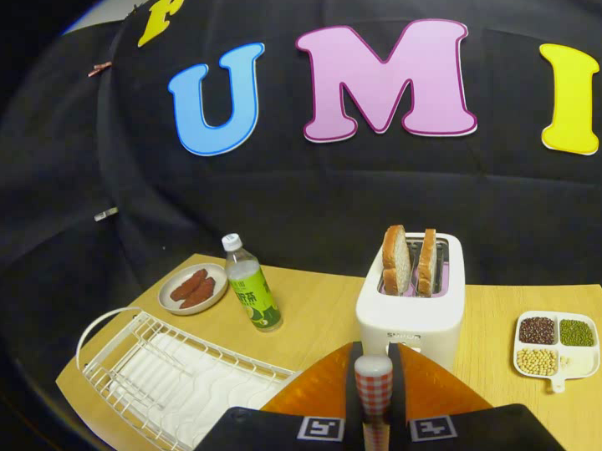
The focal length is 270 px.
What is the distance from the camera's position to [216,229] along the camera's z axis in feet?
2.678

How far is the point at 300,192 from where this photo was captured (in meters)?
0.630

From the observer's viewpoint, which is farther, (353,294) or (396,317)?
(353,294)

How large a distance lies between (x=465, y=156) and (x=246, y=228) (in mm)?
582

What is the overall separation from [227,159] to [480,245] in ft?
2.146

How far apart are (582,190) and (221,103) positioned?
873mm

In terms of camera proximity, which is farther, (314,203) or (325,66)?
(314,203)

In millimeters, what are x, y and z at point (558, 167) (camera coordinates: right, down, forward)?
(507, -150, 360)

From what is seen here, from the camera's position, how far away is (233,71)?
543 millimetres

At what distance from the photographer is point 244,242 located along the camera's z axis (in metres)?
0.788

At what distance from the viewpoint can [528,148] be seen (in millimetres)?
377

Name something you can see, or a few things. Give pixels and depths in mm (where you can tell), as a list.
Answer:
- white toaster (411, 316): 250 mm
- orange plate (308, 395): 81 mm
- white wire dish rack (172, 378)
- green-labelled bottle (252, 291): 438 mm
- spoon (374, 387)

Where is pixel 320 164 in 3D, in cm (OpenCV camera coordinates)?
(3.7, -15.1, 57.5)

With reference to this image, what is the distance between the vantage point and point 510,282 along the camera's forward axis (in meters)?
0.518

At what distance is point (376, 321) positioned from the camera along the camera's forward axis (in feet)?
0.862

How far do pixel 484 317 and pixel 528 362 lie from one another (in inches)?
5.52

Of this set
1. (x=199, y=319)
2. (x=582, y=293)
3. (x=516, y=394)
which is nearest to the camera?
(x=516, y=394)

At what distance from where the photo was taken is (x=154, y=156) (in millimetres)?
787
